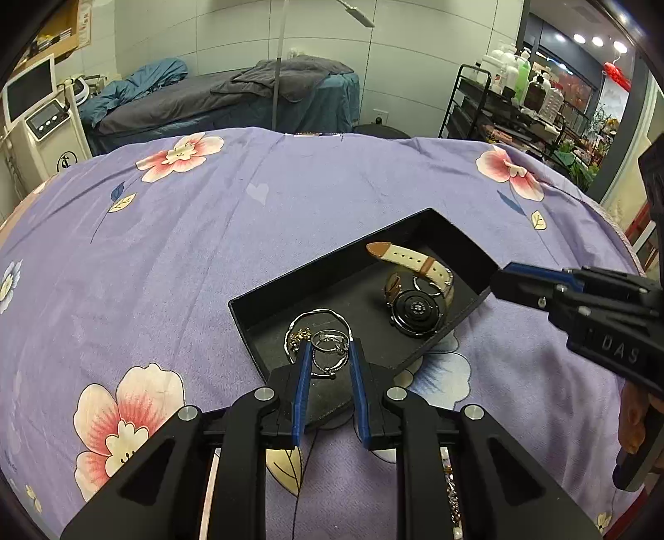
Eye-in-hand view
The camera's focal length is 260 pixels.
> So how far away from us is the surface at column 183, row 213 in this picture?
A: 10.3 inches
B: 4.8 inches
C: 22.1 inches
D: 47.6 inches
A
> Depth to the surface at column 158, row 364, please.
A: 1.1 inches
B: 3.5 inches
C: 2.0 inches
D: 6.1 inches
D
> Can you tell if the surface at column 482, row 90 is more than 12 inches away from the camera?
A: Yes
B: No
A
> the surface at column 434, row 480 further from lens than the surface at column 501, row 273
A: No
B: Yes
A
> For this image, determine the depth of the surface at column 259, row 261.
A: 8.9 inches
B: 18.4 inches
A
